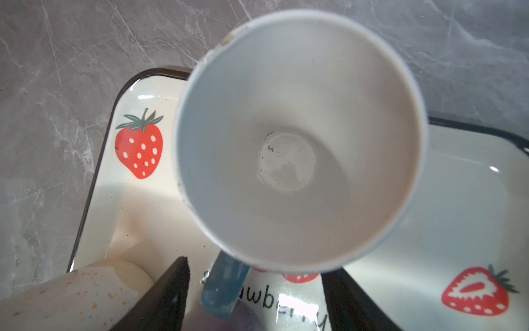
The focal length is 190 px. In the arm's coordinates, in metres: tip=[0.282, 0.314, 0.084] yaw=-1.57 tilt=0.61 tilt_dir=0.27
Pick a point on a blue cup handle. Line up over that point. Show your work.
Blue cup handle: pixel (223, 286)
Where the gripper would land: (256, 266)
Gap right in the picture: about -0.010 m
Gap up in the picture: about 0.000 m
Picture right, in the arm's axes = (cos(yaw), sin(yaw)) = (cos(-1.57), sin(-1.57)) = (0.001, -1.000)
Picture up, in the arm's axes = (-sin(yaw), cos(yaw)) = (1.000, 0.001)
Move = gap right * picture right + gap up * picture up = -0.010 * (0.001, -1.000) + 0.000 * (1.000, 0.001) = (0.000, 0.010) m
Goal = tip + move = (0.282, 0.314) + (0.000, 0.010) = (0.282, 0.324) m
Distance to move = sqrt(0.000^2 + 0.010^2) = 0.010 m
Lined up before the move (within 0.02 m)? 0.010 < 0.02, so yes
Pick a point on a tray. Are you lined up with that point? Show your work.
Tray: pixel (458, 200)
Where the gripper would land: (256, 266)
Gap right in the picture: about 0.143 m
Gap up in the picture: about 0.027 m
Picture right, in the arm's axes = (cos(yaw), sin(yaw)) = (cos(-1.57), sin(-1.57)) = (0.001, -1.000)
Picture up, in the arm's axes = (-sin(yaw), cos(yaw)) = (1.000, 0.001)
Move = gap right * picture right + gap up * picture up = 0.143 * (0.001, -1.000) + 0.027 * (1.000, 0.001) = (0.027, -0.143) m
Goal = tip + move = (0.282, 0.314) + (0.027, -0.143) = (0.309, 0.171) m
Distance to move = sqrt(0.027^2 + (-0.143)^2) = 0.146 m
Lined up (within 0.02 m)? 0.146 >= 0.02, so no
